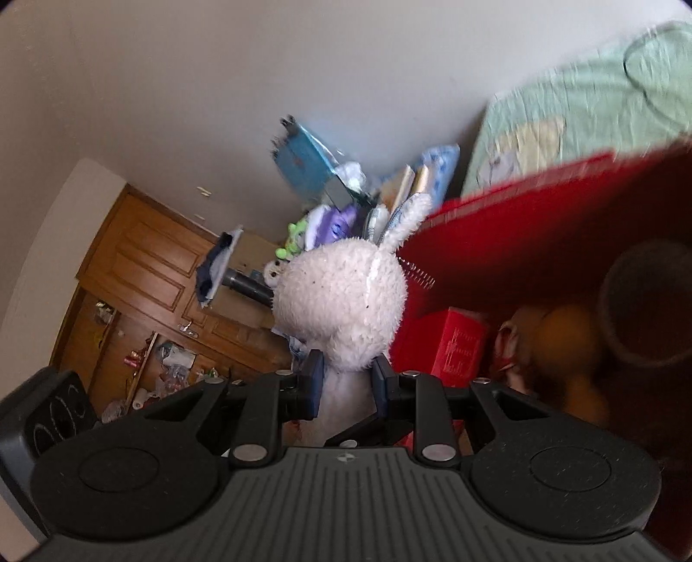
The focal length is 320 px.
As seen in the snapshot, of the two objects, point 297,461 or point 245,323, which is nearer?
point 297,461

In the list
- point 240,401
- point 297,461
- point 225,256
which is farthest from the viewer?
point 225,256

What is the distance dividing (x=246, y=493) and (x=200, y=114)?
45.51 inches

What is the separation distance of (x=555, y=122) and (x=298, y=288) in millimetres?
399

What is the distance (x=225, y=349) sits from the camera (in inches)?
94.57

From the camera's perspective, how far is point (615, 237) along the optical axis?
0.145 metres

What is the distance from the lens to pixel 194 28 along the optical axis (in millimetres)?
547

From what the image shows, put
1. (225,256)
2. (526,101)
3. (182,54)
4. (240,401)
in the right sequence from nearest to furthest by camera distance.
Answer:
1. (240,401)
2. (526,101)
3. (182,54)
4. (225,256)

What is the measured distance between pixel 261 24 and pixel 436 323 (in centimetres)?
68.2

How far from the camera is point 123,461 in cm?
4.4

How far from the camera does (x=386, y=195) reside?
2.000 ft

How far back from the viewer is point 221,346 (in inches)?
94.07

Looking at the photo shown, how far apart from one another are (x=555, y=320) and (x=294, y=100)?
77.2 cm

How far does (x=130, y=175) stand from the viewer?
1862 mm

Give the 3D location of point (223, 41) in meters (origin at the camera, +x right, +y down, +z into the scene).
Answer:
(-0.299, -0.574, 0.577)

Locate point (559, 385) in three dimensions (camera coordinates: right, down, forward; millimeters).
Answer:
(137, 69, 168)

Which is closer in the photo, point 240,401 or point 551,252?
point 240,401

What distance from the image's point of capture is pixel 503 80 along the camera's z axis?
43.8cm

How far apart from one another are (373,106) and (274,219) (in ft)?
3.167

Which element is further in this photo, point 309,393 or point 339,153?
point 339,153

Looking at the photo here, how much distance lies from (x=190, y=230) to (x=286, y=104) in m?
1.931

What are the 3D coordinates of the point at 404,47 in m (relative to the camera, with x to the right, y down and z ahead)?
(0.103, -0.422, 0.469)

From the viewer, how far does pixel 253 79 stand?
68.5 cm
